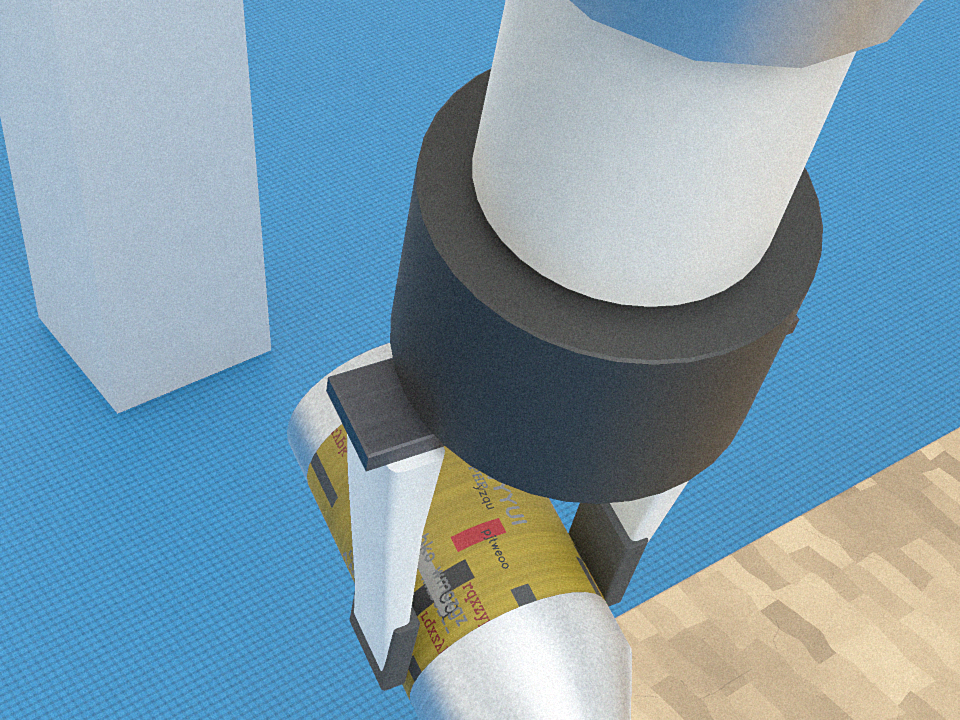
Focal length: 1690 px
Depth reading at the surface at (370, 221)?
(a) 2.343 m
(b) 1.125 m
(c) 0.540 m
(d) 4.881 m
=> a
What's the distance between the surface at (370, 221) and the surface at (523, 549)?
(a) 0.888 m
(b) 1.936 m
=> b
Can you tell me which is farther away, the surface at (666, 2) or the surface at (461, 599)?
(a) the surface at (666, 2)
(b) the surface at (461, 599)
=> b
